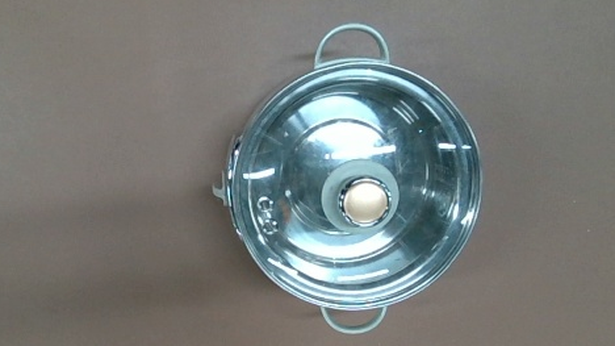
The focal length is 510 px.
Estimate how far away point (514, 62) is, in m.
0.586
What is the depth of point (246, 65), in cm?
59.1
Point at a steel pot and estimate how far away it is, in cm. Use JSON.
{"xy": [350, 188], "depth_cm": 44.8}
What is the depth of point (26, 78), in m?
0.598
